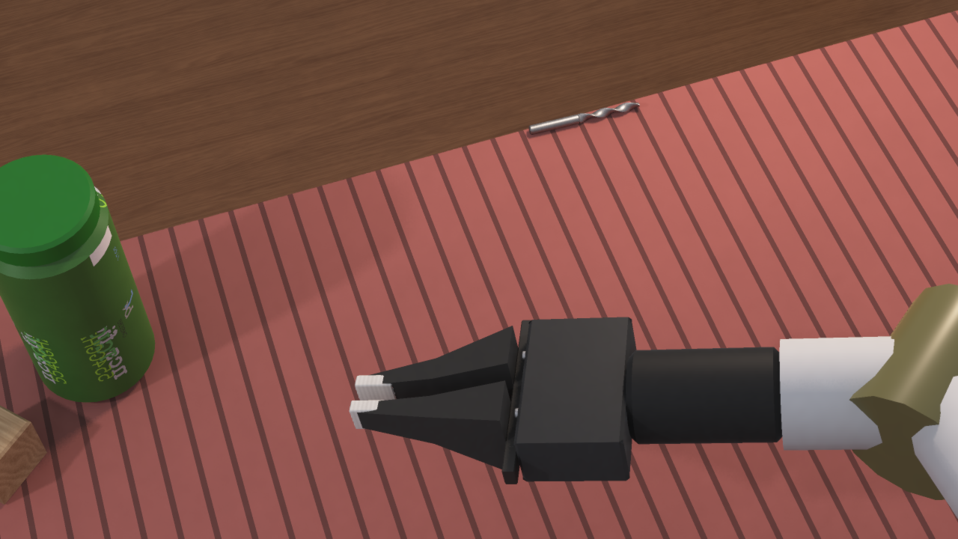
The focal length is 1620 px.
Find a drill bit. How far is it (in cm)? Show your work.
Location: (579, 118)
Edge pixels: (529, 130), (639, 104)
Span in the image = √((639 − 529)² + (130 − 104)²) = 113 px
Physical span ≈ 7.2 cm
Distance = focal length × physical span / span in the image = 1620 × 7.2 / 113 = 103.2 cm
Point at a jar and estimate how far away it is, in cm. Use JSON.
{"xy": [69, 281], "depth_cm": 81.1}
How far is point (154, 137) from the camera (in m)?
2.03
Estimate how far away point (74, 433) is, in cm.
89.6
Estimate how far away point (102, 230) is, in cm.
81.6
